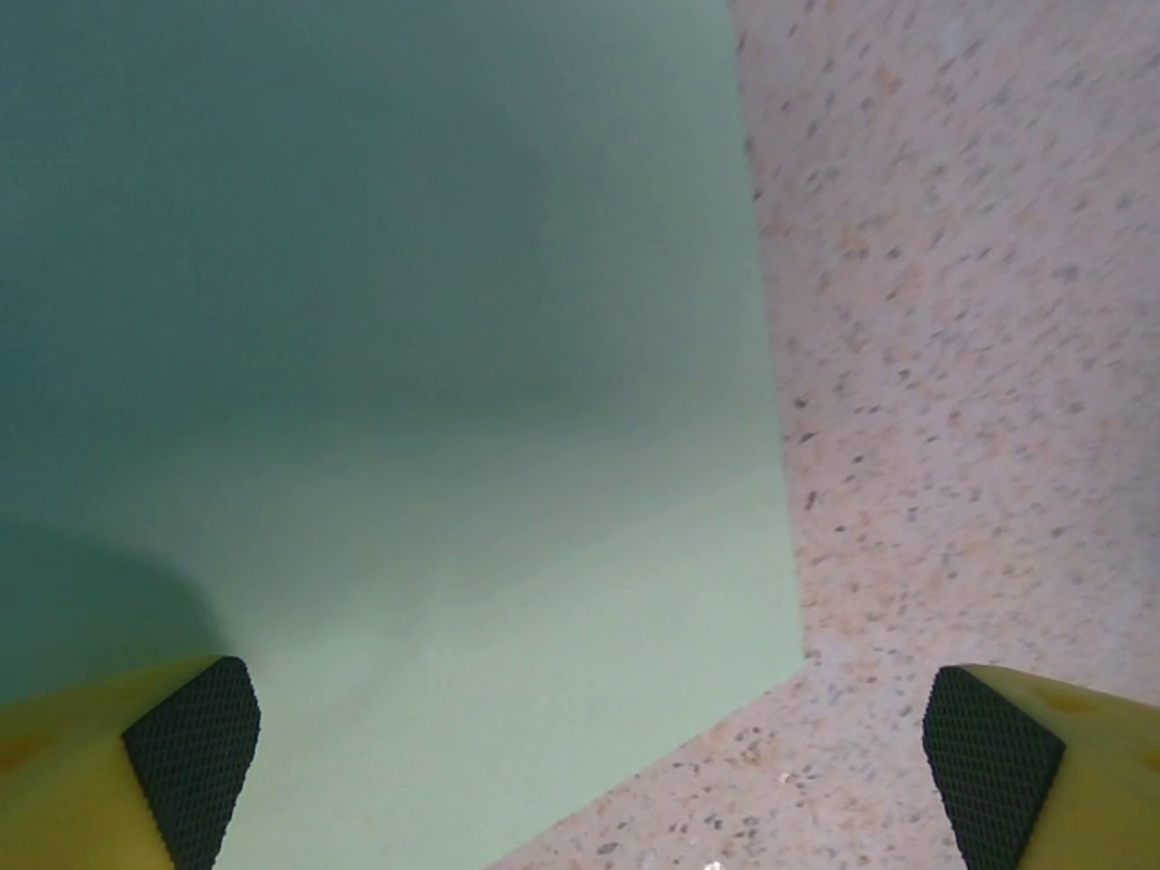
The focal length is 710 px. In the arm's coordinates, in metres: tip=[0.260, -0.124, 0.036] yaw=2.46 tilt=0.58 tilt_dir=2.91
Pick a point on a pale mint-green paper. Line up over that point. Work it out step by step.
Pale mint-green paper: at (385, 343)
Going straight down, the gripper lands at: (502, 604)
Offset right in the picture ~ -0.017 m
Offset up in the picture ~ 0.044 m
Picture right, in the arm's axes = (cos(yaw), sin(yaw)) = (cos(2.46), sin(2.46)) = (-0.777, 0.630)
Picture up, in the arm's axes = (-sin(yaw), cos(yaw)) = (-0.630, -0.777)
Move = offset right * picture right + offset up * picture up = -0.017 * (-0.777, 0.630) + 0.044 * (-0.630, -0.777) = (-0.015, -0.045) m
New position = tip + move = (0.260, -0.124) + (-0.015, -0.045) = (0.245, -0.169) m
Length of the move = sqrt((-0.015)**2 + (-0.045)**2) = 0.047 m
Lined up before moving (within 0.02 m)? 0.047 >= 0.02, so no
